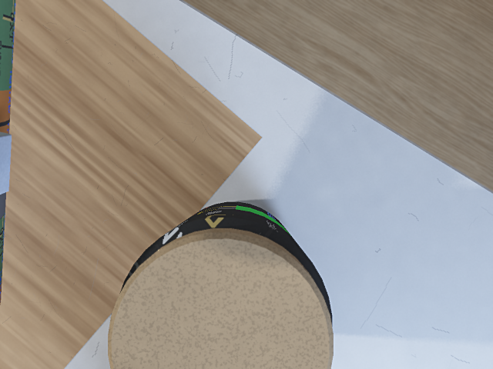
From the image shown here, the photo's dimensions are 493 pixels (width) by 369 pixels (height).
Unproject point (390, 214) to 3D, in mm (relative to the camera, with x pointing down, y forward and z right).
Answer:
(21, 268, 98)

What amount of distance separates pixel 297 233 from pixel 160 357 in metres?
0.149

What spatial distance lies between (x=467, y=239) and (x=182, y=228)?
0.691 feet

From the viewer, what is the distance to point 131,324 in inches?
5.38

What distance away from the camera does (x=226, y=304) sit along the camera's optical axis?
5.37 inches

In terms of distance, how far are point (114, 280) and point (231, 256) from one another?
16.3cm

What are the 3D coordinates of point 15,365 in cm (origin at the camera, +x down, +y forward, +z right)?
(12.5, 26.9, -15.9)

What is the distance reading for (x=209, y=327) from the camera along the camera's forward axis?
137 millimetres

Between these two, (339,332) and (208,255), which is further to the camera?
(339,332)

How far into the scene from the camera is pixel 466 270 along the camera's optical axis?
0.882ft

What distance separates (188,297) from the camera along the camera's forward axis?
136mm

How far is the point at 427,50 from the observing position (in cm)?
111.4

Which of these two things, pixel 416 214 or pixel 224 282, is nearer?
pixel 224 282

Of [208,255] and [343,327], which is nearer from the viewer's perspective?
[208,255]

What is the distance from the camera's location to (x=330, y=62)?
1115 mm

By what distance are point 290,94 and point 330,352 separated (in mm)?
177

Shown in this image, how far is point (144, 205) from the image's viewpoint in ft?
0.879

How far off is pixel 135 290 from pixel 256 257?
43 millimetres

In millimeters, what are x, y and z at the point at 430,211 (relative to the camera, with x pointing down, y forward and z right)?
(19, 268, 126)

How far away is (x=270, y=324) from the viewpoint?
13.7cm

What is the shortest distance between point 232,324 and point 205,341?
0.037 ft
